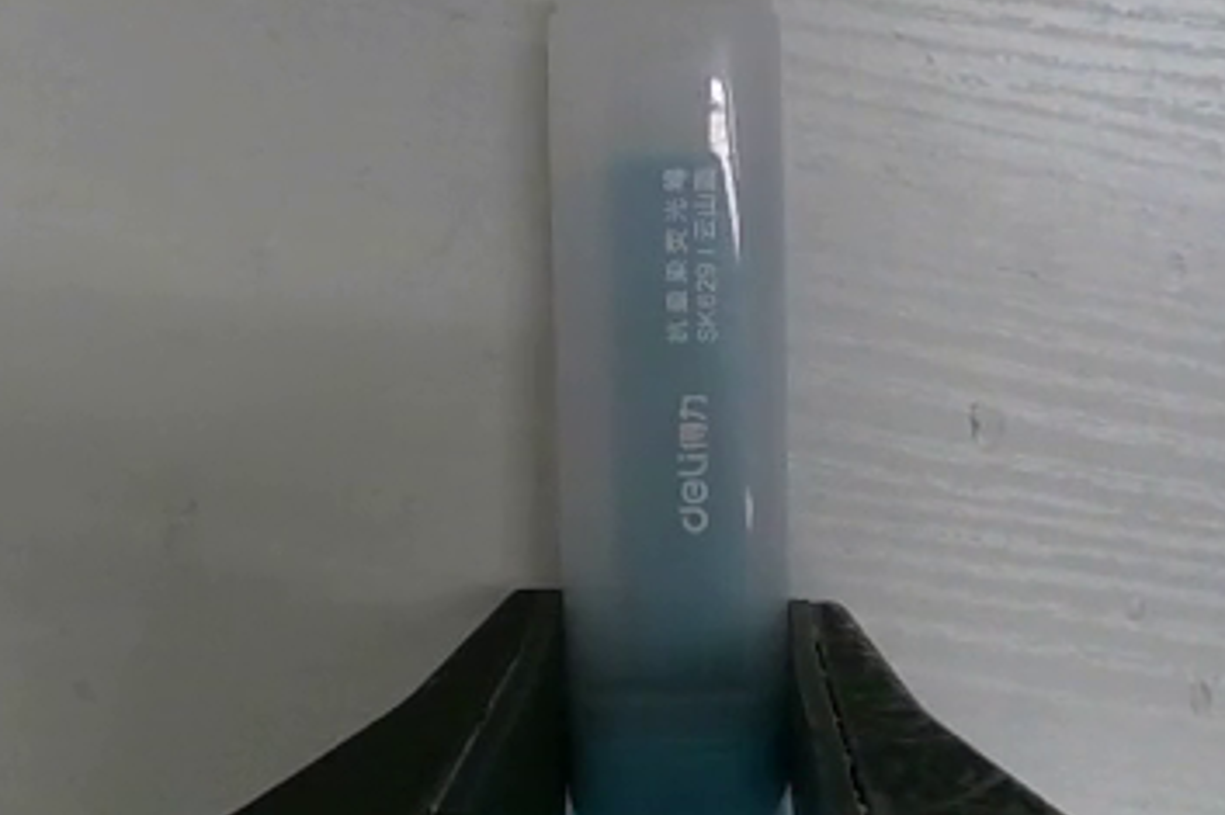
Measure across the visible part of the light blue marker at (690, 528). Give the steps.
Real size: about 2.3 cm
Opposite edges: (565, 532), (783, 526)
Apparent size = sqrt((783 - 565)^2 + (532 - 526)^2) = 218 px
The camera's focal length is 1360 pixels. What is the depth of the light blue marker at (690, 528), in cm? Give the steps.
Depth = focal length * real size / apparent size = 1360 * 2.3 / 218 = 14.3 cm
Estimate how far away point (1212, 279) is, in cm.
14.9
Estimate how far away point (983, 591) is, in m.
0.153
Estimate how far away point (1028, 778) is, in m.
0.157
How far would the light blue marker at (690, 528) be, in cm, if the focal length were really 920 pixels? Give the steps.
Depth = focal length * real size / apparent size = 920 * 2.3 / 218 = 9.7 cm
